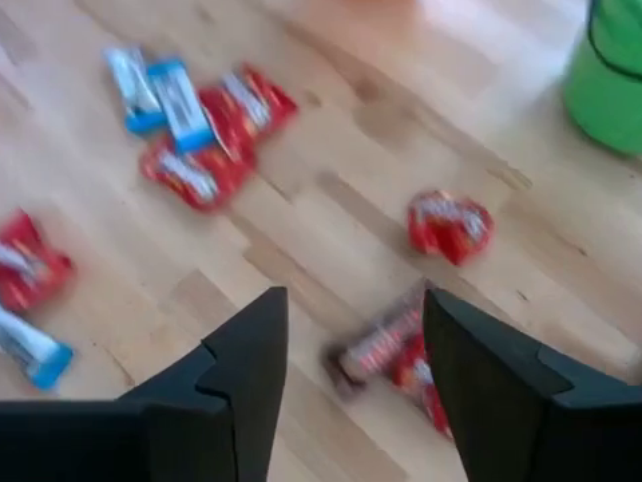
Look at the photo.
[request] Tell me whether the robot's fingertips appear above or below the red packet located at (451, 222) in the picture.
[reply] below
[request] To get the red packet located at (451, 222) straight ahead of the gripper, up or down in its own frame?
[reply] down
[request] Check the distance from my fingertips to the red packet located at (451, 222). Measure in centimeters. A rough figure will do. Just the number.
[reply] 23
